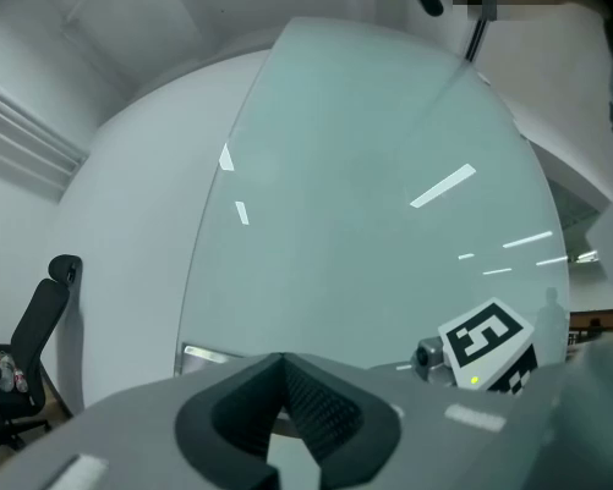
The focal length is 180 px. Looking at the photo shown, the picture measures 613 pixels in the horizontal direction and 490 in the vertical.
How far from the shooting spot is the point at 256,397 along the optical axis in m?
0.068

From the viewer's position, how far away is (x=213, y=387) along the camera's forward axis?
5.4cm

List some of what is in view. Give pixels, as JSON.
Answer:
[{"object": "glass door", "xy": [383, 224]}]

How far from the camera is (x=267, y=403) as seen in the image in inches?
3.01

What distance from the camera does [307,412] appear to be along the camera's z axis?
0.232ft

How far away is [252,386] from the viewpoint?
6.8 centimetres

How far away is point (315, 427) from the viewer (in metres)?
0.065

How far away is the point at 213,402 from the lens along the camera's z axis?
0.045 metres

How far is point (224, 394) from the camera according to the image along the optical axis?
0.052 metres
